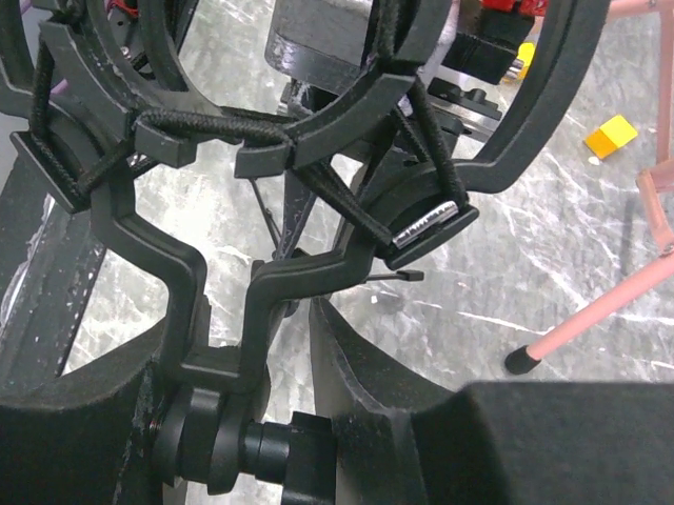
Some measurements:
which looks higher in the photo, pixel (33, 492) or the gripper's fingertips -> the gripper's fingertips
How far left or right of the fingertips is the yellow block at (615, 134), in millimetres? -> right by 321
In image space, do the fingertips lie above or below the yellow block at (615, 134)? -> below
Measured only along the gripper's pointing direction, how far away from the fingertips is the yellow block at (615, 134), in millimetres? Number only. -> 272
